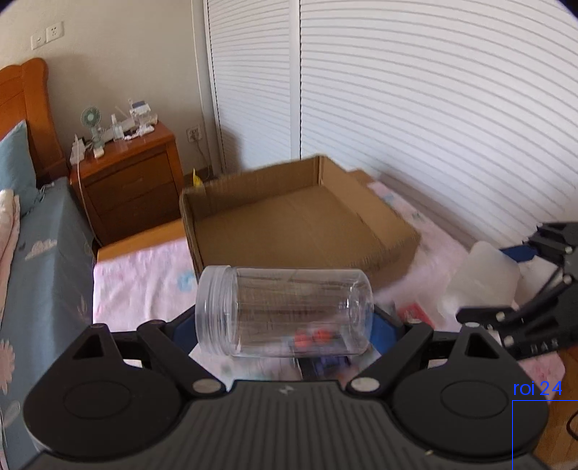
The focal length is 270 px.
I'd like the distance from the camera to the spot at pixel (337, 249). 360 millimeters
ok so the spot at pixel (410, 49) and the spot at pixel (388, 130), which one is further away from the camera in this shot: the spot at pixel (388, 130)
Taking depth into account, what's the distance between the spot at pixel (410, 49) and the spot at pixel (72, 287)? 956 millimeters
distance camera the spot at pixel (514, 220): 375 millimeters
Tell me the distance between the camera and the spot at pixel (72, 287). 533 millimeters
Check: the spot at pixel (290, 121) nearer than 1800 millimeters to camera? yes
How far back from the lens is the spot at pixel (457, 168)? 444 millimeters
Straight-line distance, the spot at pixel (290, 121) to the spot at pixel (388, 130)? 370 millimeters
